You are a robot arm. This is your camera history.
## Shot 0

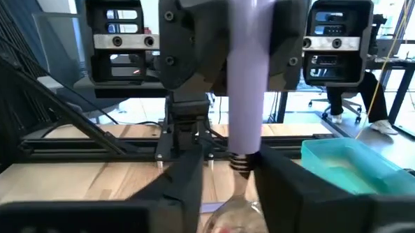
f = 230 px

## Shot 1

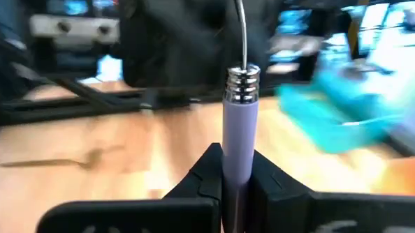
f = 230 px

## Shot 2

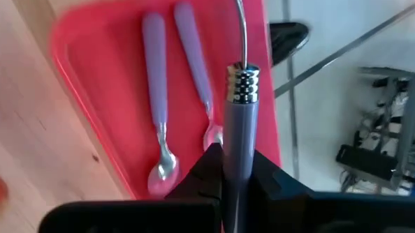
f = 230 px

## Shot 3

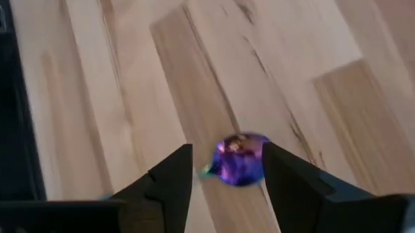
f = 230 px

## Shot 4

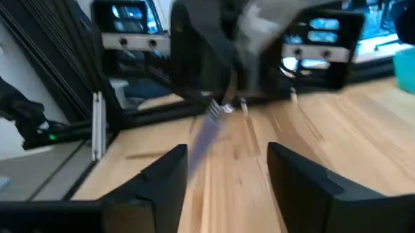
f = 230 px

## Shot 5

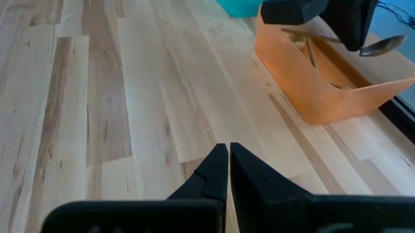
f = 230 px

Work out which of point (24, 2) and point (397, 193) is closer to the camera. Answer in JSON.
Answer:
{"result": "point (397, 193)"}
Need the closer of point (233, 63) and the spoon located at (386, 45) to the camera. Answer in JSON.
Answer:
{"result": "spoon located at (386, 45)"}
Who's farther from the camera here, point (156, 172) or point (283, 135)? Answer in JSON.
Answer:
{"result": "point (283, 135)"}
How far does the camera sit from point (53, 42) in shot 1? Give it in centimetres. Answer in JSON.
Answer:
{"result_cm": 12.5}
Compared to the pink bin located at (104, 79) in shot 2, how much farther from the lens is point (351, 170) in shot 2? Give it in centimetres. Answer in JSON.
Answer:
{"result_cm": 295.0}
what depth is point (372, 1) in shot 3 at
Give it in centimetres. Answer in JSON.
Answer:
{"result_cm": 13.4}
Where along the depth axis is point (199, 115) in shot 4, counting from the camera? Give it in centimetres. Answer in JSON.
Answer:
{"result_cm": 53.1}
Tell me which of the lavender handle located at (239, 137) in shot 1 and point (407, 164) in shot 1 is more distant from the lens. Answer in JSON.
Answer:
{"result": "point (407, 164) in shot 1"}
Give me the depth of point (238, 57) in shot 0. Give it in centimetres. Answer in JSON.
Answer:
{"result_cm": 8.1}
